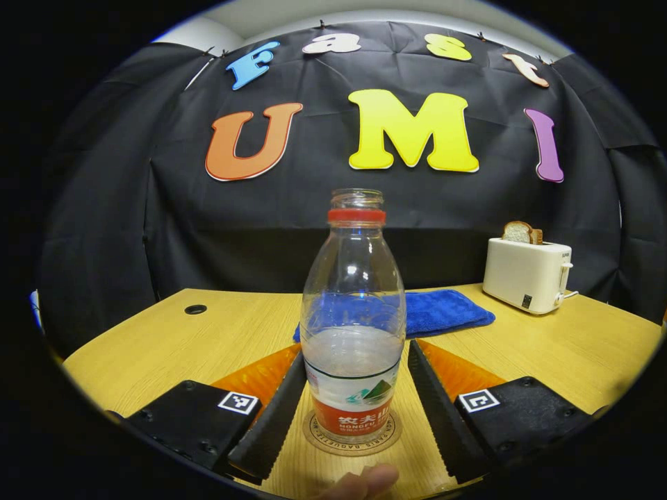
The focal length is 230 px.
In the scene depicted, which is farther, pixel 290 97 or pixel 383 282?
pixel 290 97

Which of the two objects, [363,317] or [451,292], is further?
[451,292]

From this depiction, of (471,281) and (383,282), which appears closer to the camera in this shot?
(383,282)

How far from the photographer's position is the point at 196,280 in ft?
1.875

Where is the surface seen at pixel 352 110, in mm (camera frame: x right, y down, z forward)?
(36, -424, 482)

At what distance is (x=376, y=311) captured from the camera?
0.099 m

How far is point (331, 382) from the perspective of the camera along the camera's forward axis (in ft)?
0.327

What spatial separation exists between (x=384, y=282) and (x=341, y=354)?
1.81 inches

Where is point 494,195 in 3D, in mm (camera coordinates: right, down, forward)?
(412, -168, 452)

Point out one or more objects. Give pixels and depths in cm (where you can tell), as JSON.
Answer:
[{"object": "coaster", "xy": [349, 449]}, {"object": "bottle", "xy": [353, 326], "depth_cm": 9.8}]

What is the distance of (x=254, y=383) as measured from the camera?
9.0cm

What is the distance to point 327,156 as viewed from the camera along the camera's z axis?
1.633 feet

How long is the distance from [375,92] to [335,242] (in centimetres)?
61.6

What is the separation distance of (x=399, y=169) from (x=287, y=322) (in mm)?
451

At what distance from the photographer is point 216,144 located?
1.707 ft

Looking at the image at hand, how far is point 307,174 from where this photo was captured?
19.80 inches

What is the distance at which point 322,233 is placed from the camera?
508 millimetres

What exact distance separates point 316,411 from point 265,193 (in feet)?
1.675
